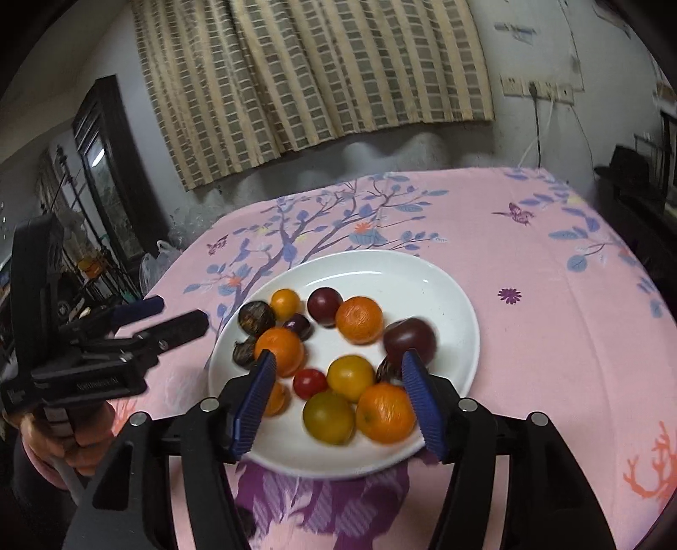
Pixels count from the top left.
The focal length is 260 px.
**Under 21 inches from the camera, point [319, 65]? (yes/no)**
no

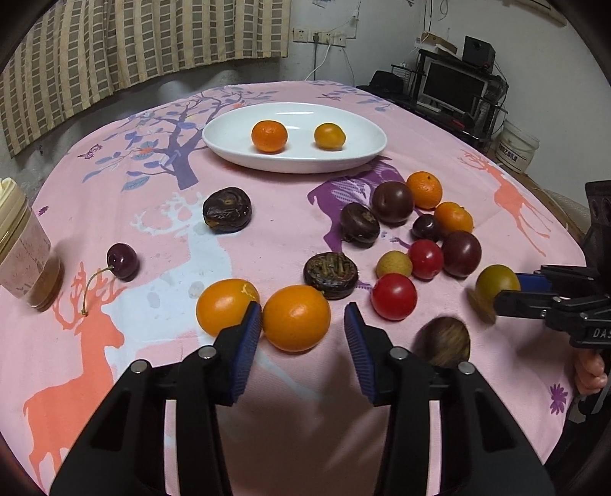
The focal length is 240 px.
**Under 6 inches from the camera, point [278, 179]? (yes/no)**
no

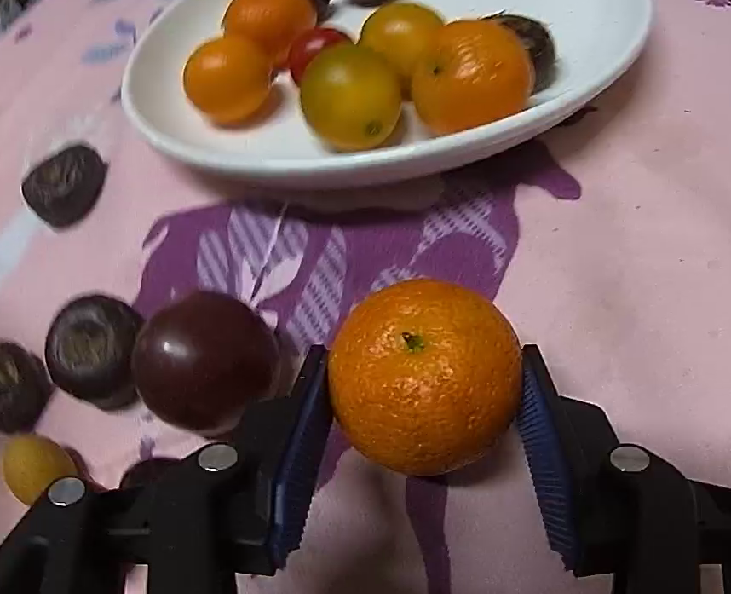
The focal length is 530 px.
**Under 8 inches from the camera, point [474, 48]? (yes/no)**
yes

